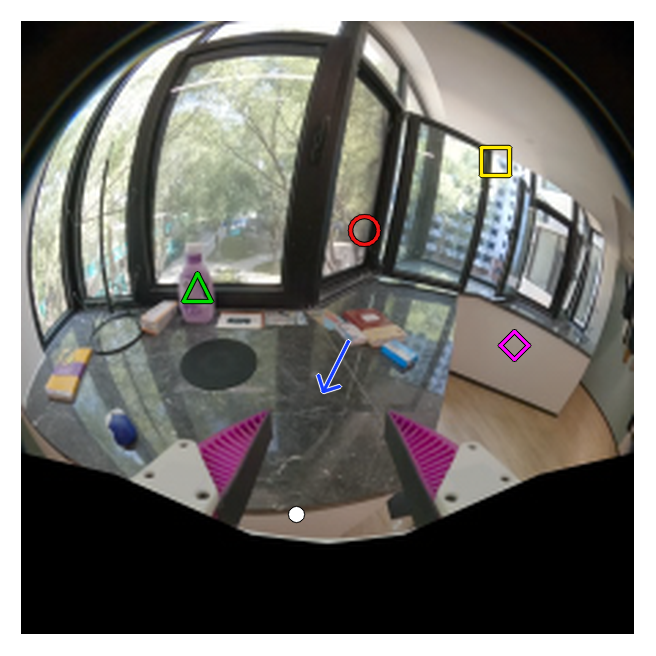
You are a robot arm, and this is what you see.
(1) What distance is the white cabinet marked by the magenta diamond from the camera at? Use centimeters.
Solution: 164cm, roughly.
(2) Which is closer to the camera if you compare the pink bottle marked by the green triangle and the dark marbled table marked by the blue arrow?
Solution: Going with the dark marbled table.
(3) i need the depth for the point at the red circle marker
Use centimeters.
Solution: It's 129cm away.
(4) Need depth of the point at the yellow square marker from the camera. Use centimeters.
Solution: Somewhere near 107cm.
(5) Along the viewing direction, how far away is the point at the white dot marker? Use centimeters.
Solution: About 31cm from the camera.
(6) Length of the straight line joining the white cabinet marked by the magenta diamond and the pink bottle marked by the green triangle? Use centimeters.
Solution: I get 232cm.
